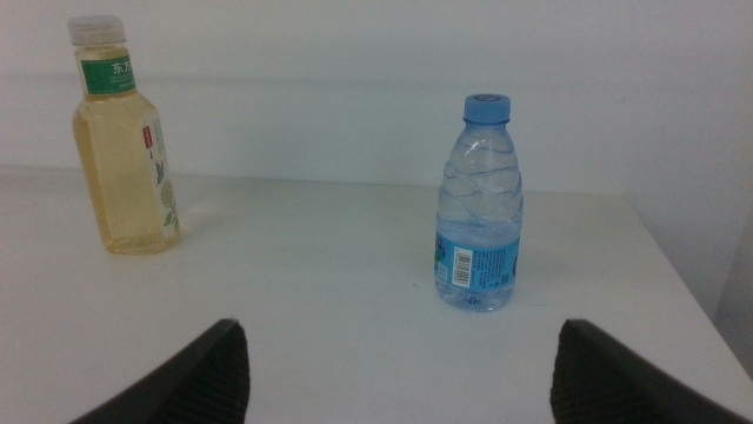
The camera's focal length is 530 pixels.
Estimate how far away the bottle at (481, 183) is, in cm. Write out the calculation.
Actual span ≈ 16.3 cm
Edges: (472, 310), (489, 94)
Apparent span = √((489 − 472)² + (310 − 94)²) = 217 px
Depth = focal length × actual span / apparent span = 530 × 16.3 / 217 = 39.8 cm
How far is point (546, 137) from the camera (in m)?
0.61
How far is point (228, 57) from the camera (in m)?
0.60
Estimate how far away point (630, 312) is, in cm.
41.6
